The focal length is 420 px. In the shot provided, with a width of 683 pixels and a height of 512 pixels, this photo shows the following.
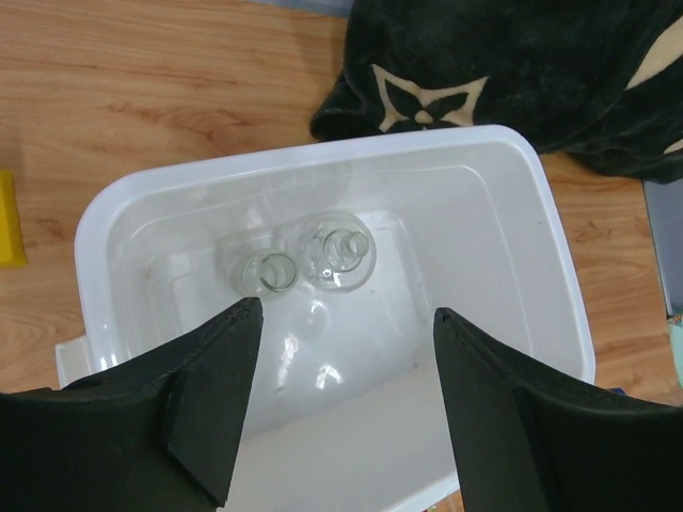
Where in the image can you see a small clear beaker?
(269, 273)

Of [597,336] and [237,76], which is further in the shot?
[597,336]

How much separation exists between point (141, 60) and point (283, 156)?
0.250 m

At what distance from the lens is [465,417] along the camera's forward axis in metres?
0.107

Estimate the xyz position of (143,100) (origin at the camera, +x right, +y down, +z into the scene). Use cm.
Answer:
(-19.2, -14.9, 38.8)

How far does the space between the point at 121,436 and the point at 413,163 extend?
0.943 ft

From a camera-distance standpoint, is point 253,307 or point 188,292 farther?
point 188,292

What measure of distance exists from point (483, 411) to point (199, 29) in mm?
458

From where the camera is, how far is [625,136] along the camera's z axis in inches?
17.34

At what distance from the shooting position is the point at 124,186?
0.689ft

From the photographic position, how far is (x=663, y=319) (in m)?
0.660

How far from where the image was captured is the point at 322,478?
295 millimetres

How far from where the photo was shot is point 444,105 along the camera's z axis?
41.5cm

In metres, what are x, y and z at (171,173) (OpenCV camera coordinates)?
(-0.094, -0.046, 0.220)

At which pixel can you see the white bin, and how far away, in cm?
(512, 213), 35.5 cm

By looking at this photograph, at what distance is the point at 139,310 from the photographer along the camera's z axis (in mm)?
295

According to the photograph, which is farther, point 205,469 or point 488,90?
point 488,90

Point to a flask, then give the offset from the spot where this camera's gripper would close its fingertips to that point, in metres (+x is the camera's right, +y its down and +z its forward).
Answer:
(339, 249), offset (-0.007, -0.028, 0.223)

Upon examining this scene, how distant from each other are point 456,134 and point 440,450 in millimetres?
228

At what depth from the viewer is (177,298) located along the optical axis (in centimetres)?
37.7
